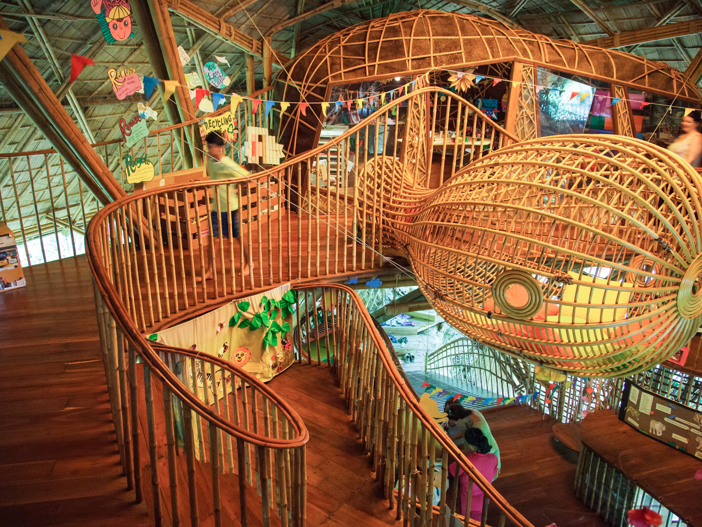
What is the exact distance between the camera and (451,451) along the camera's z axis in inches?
90.9

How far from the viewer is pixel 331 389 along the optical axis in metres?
3.79

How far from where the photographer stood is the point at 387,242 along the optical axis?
4.33 m

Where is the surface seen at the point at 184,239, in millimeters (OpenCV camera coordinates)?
(-1547, -220, 4504)

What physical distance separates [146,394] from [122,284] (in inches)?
55.8

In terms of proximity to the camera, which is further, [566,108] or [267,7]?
[267,7]

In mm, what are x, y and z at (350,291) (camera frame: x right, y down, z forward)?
(-1, 207, 3563)

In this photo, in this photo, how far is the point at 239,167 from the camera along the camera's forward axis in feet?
12.9

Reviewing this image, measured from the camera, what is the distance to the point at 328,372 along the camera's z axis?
4033mm

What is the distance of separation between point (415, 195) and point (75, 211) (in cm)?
1182

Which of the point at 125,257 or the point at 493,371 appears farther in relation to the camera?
the point at 493,371

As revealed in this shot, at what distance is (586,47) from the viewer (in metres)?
6.63

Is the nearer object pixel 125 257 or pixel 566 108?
pixel 125 257

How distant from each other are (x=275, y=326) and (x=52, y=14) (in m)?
5.63

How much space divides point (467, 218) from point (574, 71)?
14.5 ft

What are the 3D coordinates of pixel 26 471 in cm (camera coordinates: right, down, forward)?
(-135, 87, 202)

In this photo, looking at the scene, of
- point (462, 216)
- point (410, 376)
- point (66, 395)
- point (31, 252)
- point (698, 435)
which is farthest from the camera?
point (31, 252)

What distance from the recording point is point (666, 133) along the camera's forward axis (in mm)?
6909

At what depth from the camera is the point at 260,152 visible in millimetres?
5483

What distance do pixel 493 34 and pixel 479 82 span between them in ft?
5.84

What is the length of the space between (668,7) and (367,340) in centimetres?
853

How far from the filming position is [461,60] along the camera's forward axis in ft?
20.8

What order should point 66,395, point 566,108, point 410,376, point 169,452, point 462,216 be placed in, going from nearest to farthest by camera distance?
point 169,452
point 66,395
point 462,216
point 566,108
point 410,376
